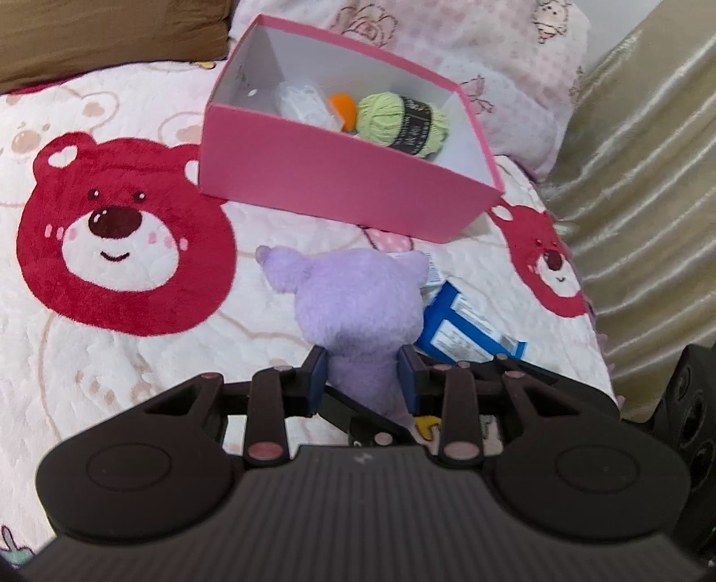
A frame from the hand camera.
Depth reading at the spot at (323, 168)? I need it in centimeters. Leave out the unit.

26.9

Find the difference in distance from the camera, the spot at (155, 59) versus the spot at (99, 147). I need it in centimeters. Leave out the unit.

6.5

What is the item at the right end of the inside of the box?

It is a ball of light green yarn with a black label around it.

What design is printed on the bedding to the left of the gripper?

It has a large red bear face with a white muzzle, a dark nose and a small smile.

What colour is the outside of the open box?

Pink.

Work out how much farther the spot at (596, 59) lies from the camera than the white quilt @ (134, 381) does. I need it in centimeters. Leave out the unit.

41.5

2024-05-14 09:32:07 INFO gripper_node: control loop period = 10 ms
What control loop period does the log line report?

10 ms

